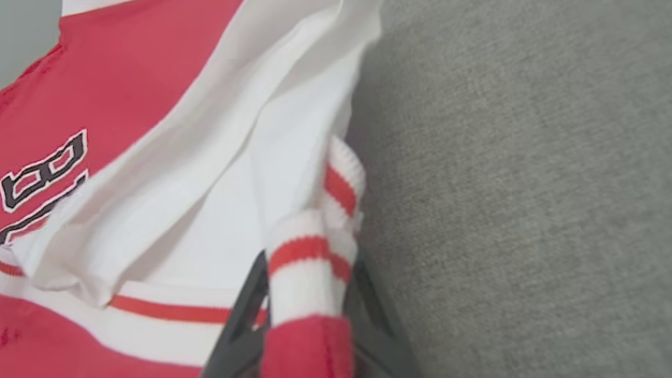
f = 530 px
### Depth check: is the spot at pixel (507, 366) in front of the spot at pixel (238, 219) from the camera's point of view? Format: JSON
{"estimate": true}

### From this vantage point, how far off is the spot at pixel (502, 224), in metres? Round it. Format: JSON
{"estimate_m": 0.12}

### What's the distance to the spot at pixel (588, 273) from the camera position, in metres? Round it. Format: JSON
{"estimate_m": 0.10}

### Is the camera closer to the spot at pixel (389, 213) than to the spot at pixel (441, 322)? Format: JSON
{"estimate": false}

